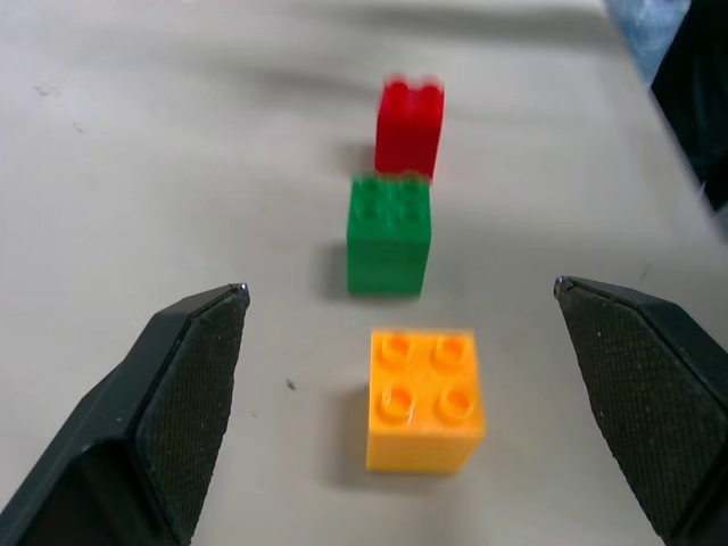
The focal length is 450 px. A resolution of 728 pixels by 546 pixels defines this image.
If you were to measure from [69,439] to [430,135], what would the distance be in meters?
0.189

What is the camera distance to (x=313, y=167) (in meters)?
0.243

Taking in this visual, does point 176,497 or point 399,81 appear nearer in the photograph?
point 176,497

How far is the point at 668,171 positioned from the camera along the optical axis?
0.249 metres

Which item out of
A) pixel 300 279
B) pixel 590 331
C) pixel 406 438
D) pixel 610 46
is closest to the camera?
pixel 590 331

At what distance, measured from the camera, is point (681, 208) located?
23.0cm

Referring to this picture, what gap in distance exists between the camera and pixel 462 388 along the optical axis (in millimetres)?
126

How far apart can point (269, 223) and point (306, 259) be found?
30 mm

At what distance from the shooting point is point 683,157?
0.258m

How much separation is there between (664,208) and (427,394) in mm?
184

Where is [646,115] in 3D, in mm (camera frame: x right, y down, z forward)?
(181, -102, 284)

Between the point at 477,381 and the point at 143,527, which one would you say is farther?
the point at 477,381

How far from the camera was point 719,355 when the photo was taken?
6.5cm

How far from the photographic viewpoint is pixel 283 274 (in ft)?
0.646

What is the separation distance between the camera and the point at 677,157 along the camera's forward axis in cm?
25.8

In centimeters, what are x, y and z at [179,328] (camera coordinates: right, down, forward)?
(-3.0, 0.9, 7.2)

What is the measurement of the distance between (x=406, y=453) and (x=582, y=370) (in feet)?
0.200

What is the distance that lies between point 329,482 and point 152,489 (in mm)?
91

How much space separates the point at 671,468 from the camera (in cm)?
6.6

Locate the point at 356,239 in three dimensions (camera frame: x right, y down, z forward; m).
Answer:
(-0.003, -0.013, 0.164)

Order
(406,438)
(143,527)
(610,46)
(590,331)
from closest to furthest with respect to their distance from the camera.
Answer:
(143,527)
(590,331)
(406,438)
(610,46)

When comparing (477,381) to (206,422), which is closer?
(206,422)

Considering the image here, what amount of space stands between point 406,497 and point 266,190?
15.9 cm
